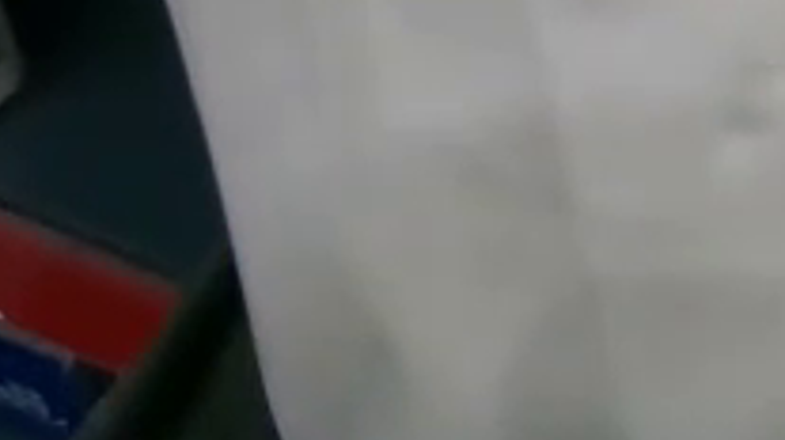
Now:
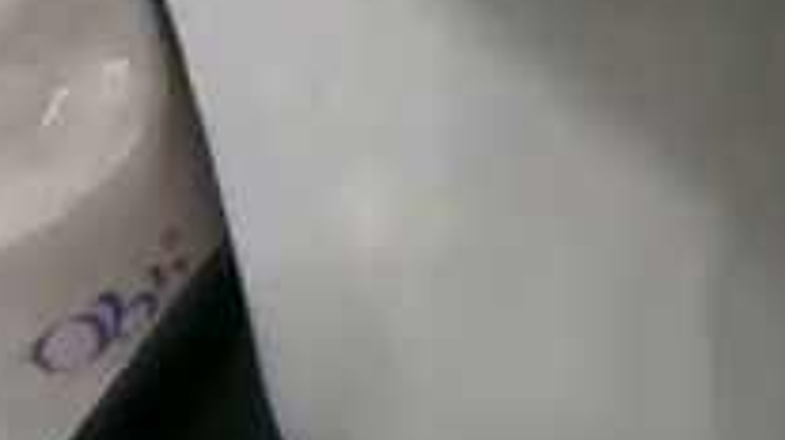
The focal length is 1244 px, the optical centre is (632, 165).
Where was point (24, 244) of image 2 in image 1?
out of view
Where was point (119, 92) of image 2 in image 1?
out of view
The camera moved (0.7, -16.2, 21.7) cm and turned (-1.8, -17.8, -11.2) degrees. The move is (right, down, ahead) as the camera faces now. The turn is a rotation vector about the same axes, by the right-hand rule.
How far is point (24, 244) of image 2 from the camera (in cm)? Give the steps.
In image 1: out of view, so can't triangulate
Estimated depth ≈ 17.5 cm
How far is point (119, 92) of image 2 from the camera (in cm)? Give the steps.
In image 1: out of view, so can't triangulate
Estimated depth ≈ 18.3 cm
